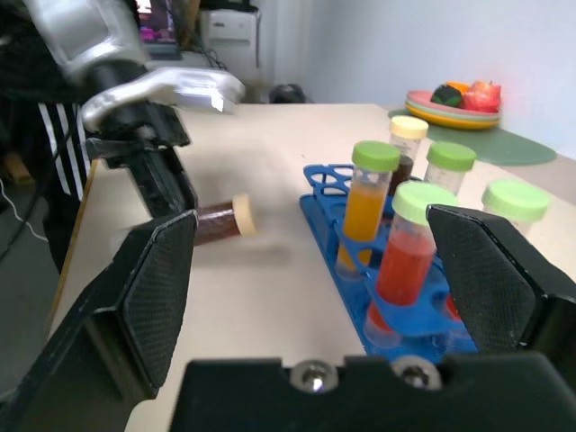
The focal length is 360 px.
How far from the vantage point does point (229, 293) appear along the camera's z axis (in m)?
0.280

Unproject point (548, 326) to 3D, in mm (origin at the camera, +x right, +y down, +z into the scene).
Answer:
(46, 19, 61)

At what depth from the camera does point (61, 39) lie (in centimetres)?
24.0

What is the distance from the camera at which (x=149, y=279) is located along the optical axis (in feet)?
0.228

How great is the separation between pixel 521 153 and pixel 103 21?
0.682 m

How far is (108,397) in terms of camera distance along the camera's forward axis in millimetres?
62

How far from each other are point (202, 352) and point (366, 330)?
0.368 feet

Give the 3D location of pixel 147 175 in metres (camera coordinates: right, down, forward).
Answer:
(-0.097, -0.027, 0.249)

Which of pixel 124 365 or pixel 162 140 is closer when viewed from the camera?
pixel 124 365

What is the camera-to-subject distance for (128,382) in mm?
66

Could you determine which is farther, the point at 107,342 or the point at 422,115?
the point at 422,115

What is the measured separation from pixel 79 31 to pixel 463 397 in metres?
0.297

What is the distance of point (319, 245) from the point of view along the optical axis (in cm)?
34.0

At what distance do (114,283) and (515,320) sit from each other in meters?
0.074

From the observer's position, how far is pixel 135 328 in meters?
0.063

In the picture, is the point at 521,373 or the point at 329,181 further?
the point at 329,181

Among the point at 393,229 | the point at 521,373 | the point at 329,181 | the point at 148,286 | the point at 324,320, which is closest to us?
the point at 521,373

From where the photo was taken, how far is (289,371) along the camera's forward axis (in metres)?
0.050

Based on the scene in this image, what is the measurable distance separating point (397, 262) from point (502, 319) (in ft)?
0.462

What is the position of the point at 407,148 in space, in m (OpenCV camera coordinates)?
(0.112, -0.060, 0.324)

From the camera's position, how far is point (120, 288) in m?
0.063

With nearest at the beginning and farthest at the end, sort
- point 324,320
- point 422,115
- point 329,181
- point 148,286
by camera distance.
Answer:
point 148,286 → point 324,320 → point 329,181 → point 422,115
